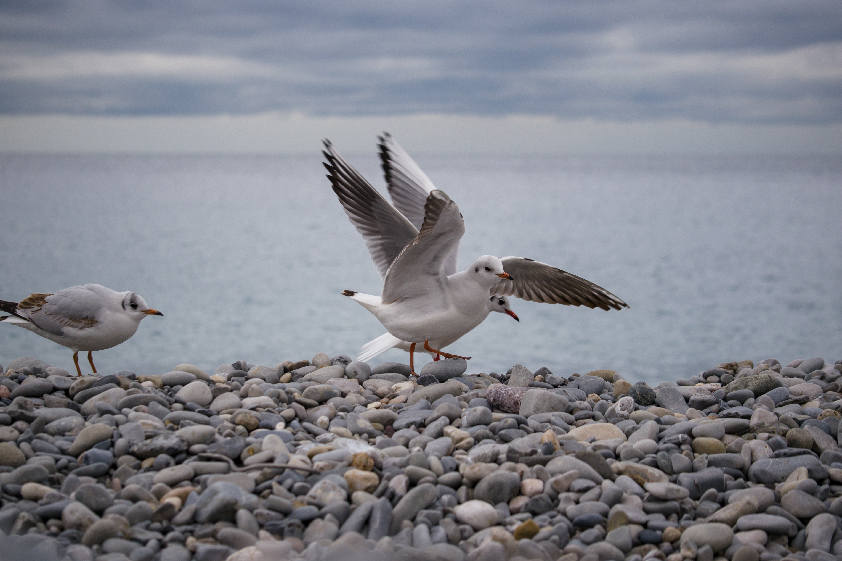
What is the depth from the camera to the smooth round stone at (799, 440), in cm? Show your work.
Edges: (786, 439), (812, 439)
Real size parallel to the image plane ≈ 13.4 cm
Size in pixels = 812 - 786 = 26 px
Focal length ≈ 740 px
Depth = focal length × real size / size in pixels = 740 × 13.4 / 26 = 381.4 cm
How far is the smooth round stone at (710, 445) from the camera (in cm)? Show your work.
Edges: (691, 445), (724, 445)
Real size parallel to the image plane ≈ 16.3 cm
Size in pixels = 724 - 691 = 33 px
Depth = focal length × real size / size in pixels = 740 × 16.3 / 33 = 365.5 cm
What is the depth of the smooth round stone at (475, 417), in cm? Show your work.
Edges: (461, 419), (492, 417)
Real size parallel to the image plane ≈ 16.2 cm
Size in pixels = √((492 - 461)² + (419 - 417)²) = 31 px
Depth = focal length × real size / size in pixels = 740 × 16.2 / 31 = 386.7 cm
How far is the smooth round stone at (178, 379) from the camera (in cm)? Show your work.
Edges: (161, 379), (196, 376)
Real size parallel to the image plane ≈ 20.8 cm
Size in pixels = √((196 - 161)² + (379 - 376)²) = 35 px
Depth = focal length × real size / size in pixels = 740 × 20.8 / 35 = 439.8 cm
